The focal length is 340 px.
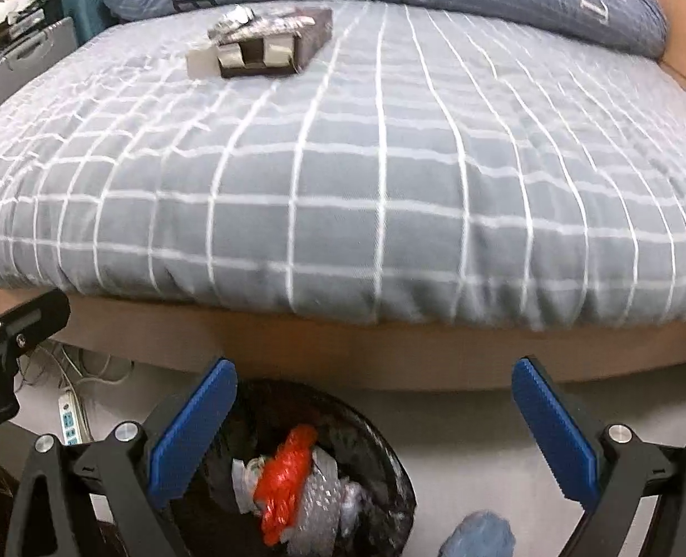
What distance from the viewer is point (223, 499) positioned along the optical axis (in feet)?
1.321

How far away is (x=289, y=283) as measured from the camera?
0.635ft

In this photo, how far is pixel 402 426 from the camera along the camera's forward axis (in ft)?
1.926

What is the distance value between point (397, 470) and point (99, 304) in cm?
34.6

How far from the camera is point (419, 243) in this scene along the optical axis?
183mm

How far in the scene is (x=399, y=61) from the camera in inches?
12.56

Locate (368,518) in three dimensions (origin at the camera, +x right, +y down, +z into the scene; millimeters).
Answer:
(25, 313, 366)

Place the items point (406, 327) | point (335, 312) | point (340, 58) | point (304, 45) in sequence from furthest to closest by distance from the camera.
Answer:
1. point (340, 58)
2. point (304, 45)
3. point (406, 327)
4. point (335, 312)

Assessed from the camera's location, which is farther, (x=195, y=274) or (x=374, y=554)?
(x=374, y=554)

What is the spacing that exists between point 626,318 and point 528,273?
0.352 ft

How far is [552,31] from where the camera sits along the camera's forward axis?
0.658m

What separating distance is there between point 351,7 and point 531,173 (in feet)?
2.291

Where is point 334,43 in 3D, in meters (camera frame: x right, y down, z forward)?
(-0.018, -0.301, 0.366)

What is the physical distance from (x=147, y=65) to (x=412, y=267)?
46.9 cm

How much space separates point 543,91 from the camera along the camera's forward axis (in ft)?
1.002

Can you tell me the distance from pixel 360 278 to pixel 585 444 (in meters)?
0.142

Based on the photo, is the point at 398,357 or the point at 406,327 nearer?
the point at 406,327

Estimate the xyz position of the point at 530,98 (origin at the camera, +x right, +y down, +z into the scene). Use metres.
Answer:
(0.194, -0.191, 0.286)

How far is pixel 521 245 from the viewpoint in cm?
18.2

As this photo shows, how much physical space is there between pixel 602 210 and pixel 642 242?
0.043 metres

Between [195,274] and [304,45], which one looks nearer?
[195,274]

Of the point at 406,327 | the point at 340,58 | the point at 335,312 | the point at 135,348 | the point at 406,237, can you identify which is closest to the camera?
the point at 406,237

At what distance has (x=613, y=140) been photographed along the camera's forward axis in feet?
0.816
